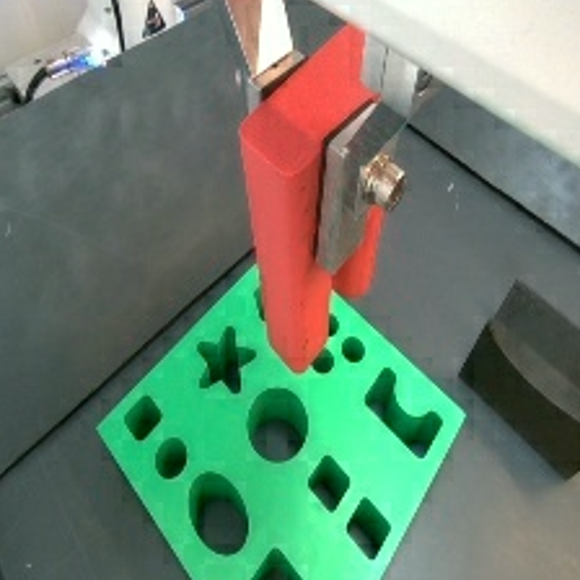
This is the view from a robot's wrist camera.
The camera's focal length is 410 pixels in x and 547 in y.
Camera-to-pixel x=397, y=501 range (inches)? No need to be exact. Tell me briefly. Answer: From the viewpoint of this photo, pixel x=397, y=501 is 13in away.
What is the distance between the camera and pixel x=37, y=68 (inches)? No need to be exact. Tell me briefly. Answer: Pixel x=37, y=68 sits 26in from the camera.
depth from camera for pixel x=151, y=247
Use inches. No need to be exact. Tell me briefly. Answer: In camera coordinates, pixel x=151, y=247 has a depth of 17in.
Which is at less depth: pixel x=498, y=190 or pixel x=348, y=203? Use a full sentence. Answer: Out of pixel x=498, y=190 and pixel x=348, y=203, closest to the camera is pixel x=348, y=203.
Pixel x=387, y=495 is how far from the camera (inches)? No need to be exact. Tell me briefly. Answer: From the viewpoint of this photo, pixel x=387, y=495 is 13in away.
